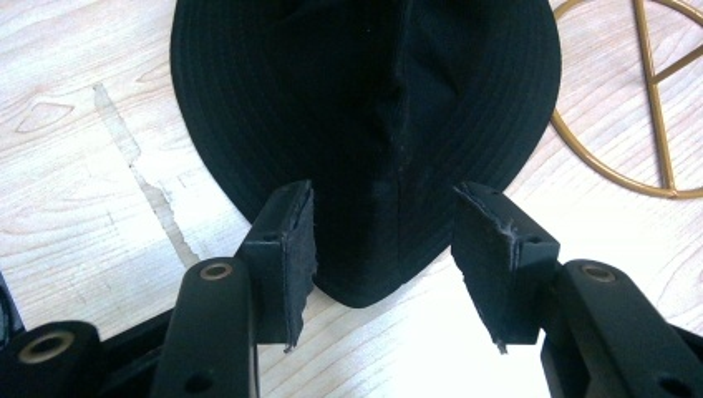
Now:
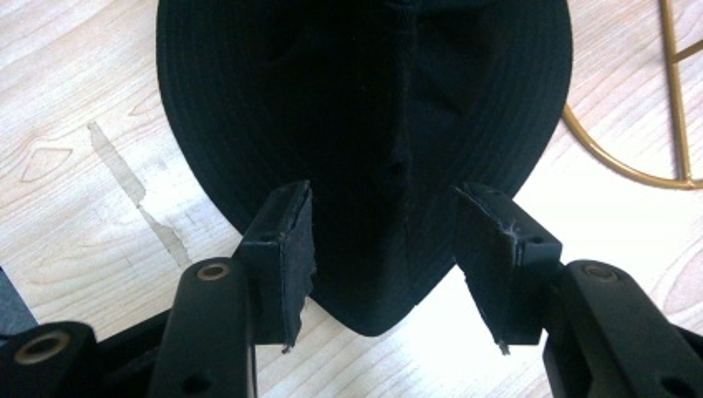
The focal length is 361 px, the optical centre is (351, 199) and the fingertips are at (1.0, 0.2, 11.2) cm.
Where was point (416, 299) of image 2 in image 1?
[407, 276]
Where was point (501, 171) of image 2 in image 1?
[493, 162]
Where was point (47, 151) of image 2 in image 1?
[48, 106]
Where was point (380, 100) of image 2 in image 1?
[383, 56]
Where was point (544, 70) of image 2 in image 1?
[538, 60]
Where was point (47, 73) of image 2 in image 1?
[63, 37]
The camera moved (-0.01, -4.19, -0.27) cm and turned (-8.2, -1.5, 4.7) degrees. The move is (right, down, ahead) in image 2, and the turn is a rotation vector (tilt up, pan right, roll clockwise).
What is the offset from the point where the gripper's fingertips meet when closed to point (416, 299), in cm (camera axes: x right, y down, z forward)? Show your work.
In image 1: (407, 276)
Lens distortion: small
Without the rotation = (407, 276) rotated by (8.2, 1.5, -4.7) degrees = (420, 218)
Shift in y = 218 - 299 = -81 px
Pixels from centre = 218 - 199 = 19 px
Depth = (focal length × move down - pixels from centre × move ahead) / shift = (361 × (-4.19) - 19 × (-0.27)) / (-81) = (-1512.59 - (-5.13)) / (-81) = -1507.46 / (-81) = 18.6 cm
Right of the camera = (x - centre x) × depth / focal length = (416 - 351) × 18.6 / 361 = 3.3 cm
Down from the camera = (y - centre y) × depth / focal length = (299 - 199) × 18.6 / 361 = 5.2 cm
Offset = (right, down, depth) - fingertips = (3.3, 5.2, 18.6) - (1.0, 0.2, 11.2) = (2.3, 5.0, 7.4) cm
Would the fingertips close on that exact spot? no
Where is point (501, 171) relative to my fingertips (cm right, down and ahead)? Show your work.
In image 1: (493, 162)
Lens distortion: small
Without the rotation = (493, 162) rotated by (8.2, 1.5, -4.7) degrees = (502, 95)
Shift in y = 95 - 171 = -76 px
Pixels from centre = 95 - 199 = -104 px
Depth = (focal length × move down - pixels from centre × move ahead) / shift = (361 × (-4.19) - (-104) × (-0.27)) / (-76) = (-1512.59 - 28.08) / (-76) = -1540.67 / (-76) = 20.3 cm
Right of the camera = (x - centre x) × depth / focal length = (501 - 351) × 20.3 / 361 = 8.4 cm
Down from the camera = (y - centre y) × depth / focal length = (171 - 199) × 20.3 / 361 = -1.6 cm
Offset = (right, down, depth) - fingertips = (8.4, -1.6, 20.3) - (1.0, 0.2, 11.2) = (7.4, -1.8, 9.1) cm
Would the fingertips close on that exact spot? no
